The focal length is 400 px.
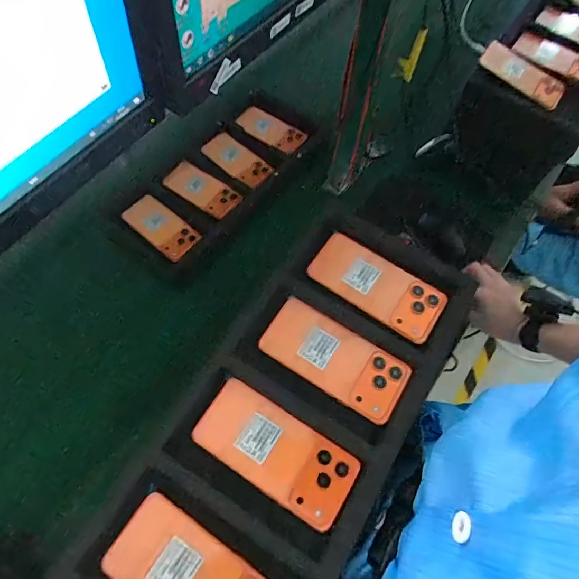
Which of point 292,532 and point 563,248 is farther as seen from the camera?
point 563,248

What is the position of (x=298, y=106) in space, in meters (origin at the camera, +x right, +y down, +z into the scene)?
(0.018, -0.370, 0.817)

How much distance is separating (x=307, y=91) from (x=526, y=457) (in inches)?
27.01

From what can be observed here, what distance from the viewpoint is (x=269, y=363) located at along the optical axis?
1.455 feet

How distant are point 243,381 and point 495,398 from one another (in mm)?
258

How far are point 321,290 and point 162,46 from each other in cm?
29.1

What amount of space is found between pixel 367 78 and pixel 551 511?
638mm

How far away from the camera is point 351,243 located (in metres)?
0.507

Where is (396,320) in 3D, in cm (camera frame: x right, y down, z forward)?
(12.5, 3.6, 47.4)

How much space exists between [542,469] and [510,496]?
2.8 cm

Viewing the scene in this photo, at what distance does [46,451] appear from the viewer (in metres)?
0.634

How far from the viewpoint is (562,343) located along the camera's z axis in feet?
1.816

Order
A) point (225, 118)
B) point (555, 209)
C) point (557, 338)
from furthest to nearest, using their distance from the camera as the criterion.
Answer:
point (555, 209), point (225, 118), point (557, 338)

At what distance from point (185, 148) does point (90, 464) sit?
0.608 m

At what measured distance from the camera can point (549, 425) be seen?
0.302m

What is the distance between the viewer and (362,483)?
1.315 ft

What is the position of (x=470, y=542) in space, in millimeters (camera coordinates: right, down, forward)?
(122, 171, 273)

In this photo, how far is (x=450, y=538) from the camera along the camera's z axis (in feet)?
0.954

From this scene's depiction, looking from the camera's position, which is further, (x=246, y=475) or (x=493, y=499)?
(x=246, y=475)

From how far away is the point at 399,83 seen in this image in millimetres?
664

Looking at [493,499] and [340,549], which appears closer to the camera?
[493,499]

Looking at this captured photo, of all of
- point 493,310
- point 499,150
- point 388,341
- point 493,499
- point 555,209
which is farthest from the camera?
point 555,209

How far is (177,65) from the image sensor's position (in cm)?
31.6
